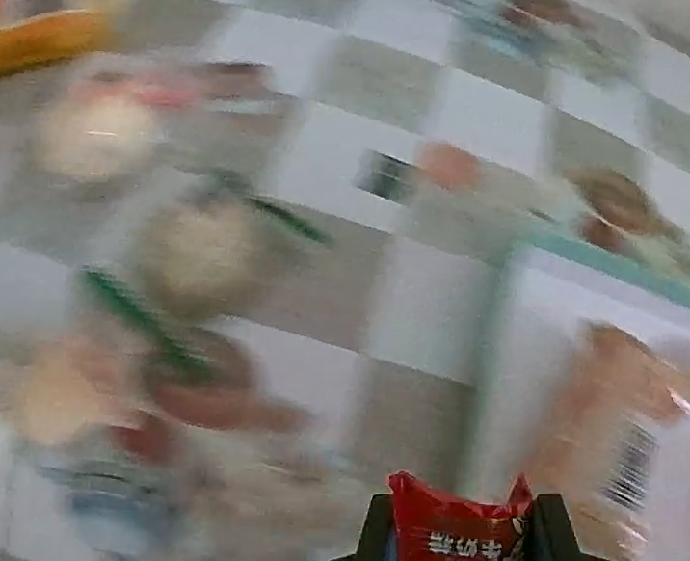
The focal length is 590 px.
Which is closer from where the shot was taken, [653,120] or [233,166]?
[233,166]

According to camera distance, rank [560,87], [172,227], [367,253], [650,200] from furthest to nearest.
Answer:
[560,87] > [650,200] > [367,253] > [172,227]

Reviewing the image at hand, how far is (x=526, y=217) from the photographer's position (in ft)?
0.974

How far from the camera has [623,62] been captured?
37.3 cm

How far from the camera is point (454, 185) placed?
0.298 metres

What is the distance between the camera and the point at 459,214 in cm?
29.1

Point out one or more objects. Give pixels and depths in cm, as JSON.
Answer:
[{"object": "small red snack packet", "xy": [458, 551], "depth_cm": 10.6}, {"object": "yellow pack", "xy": [29, 16], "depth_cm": 26.1}]

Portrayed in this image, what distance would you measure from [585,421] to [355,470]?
0.312 feet

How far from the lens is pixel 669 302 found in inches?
10.66

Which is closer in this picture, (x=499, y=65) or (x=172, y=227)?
(x=172, y=227)

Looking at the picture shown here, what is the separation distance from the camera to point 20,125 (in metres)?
0.277

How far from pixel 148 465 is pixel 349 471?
8.2 centimetres

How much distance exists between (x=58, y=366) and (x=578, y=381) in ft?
0.688

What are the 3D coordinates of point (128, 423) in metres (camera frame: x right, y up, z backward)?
(-0.090, -0.055, -0.226)

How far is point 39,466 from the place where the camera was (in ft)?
0.695

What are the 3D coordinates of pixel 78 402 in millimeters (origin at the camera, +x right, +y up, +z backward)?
(-99, -40, -198)

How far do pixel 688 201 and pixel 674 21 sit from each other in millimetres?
192

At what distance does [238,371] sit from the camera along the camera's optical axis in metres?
0.241
